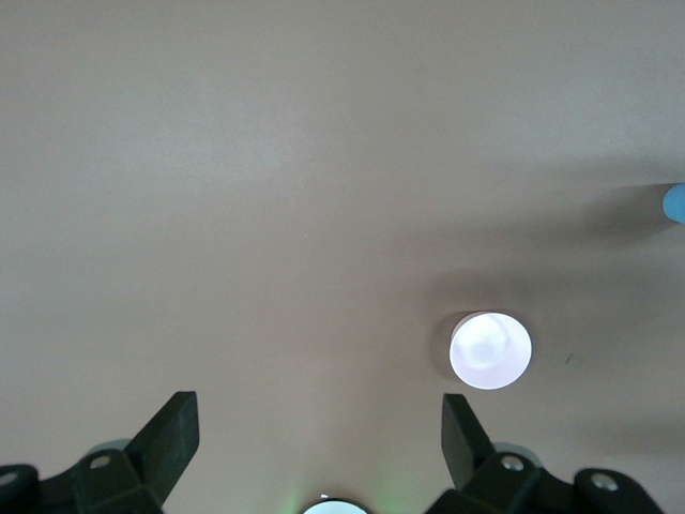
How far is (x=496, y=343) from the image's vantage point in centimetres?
63.7

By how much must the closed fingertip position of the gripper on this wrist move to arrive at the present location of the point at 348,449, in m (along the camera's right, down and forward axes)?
(0.015, 0.248, 0.519)

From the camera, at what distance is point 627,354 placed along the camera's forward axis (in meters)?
0.639

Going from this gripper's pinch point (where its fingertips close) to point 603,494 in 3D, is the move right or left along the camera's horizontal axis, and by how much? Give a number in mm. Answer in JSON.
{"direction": "right", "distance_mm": 67}

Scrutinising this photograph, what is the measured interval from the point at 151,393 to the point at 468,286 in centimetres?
53.8

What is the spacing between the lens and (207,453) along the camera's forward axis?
69.4cm

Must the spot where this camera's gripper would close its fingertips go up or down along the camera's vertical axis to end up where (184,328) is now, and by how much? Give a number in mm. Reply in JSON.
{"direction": "down", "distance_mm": 43}

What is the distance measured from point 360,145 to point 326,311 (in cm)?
25.3

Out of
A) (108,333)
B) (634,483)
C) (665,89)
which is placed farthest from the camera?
(108,333)

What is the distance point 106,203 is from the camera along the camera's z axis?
62.4 cm

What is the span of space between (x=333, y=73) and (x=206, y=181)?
0.241 metres

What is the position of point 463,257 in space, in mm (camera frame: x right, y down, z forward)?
(177, -6, 621)

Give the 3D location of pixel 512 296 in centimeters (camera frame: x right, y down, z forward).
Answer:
(25.3, 5.2, 62.9)

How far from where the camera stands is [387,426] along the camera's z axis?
674 mm

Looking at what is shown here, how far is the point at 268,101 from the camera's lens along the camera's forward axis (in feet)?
1.933

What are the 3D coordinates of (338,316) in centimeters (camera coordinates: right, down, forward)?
(-1.1, 8.5, 64.3)

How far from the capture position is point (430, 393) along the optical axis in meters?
0.661

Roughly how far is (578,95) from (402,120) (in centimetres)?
24.6

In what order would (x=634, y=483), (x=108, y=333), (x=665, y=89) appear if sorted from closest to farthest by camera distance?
(x=634, y=483), (x=665, y=89), (x=108, y=333)

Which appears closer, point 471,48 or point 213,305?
point 471,48

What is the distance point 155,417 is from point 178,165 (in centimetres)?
54.9

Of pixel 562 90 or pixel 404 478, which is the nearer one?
pixel 562 90

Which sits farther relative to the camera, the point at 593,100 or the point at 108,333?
the point at 108,333

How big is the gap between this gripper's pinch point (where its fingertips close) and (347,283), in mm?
470

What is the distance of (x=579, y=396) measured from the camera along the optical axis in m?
0.654

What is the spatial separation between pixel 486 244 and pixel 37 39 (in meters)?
0.708

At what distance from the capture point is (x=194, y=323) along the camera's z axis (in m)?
0.653
